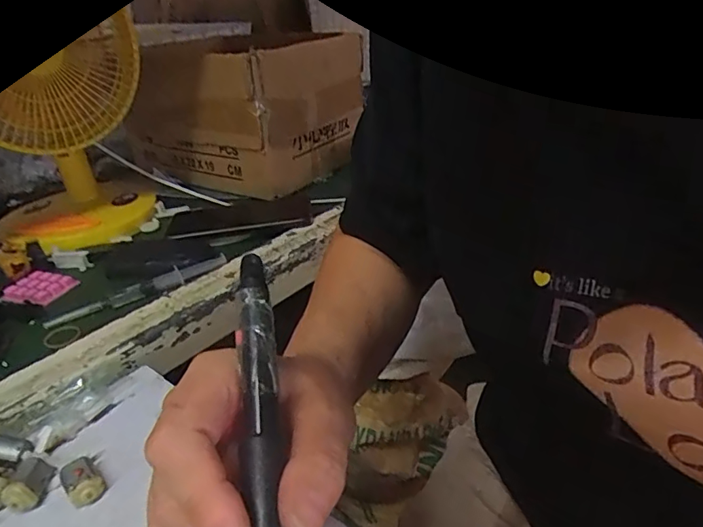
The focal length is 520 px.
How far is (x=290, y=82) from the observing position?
64.8 cm

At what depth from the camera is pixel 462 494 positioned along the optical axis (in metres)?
0.363

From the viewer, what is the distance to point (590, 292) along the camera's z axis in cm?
22.3

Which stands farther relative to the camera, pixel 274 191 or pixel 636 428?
pixel 274 191

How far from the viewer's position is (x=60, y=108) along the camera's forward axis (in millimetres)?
564

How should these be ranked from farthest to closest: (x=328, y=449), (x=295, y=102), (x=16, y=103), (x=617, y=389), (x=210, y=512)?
(x=295, y=102) > (x=16, y=103) > (x=617, y=389) > (x=328, y=449) > (x=210, y=512)

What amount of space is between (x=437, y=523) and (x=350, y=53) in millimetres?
603

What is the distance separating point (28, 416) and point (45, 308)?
0.156 meters

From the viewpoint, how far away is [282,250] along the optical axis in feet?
1.778

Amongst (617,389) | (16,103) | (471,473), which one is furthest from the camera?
(16,103)

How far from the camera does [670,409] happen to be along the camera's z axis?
0.204 meters

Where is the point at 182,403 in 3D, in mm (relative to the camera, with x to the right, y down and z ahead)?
(-59, 48, 180)

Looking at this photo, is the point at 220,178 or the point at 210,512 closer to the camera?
the point at 210,512

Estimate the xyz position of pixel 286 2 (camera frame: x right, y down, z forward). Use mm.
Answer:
(-173, -691, 1368)

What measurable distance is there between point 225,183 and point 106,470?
0.432m

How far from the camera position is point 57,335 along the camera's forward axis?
0.460m

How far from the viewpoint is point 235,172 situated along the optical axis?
0.690 meters

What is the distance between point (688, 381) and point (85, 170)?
0.713 metres

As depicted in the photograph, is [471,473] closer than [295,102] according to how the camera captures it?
Yes

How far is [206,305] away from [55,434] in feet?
0.521

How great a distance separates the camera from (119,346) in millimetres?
421

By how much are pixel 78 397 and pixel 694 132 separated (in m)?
0.405

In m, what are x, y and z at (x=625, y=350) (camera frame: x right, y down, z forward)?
(0.110, 0.035, 0.208)
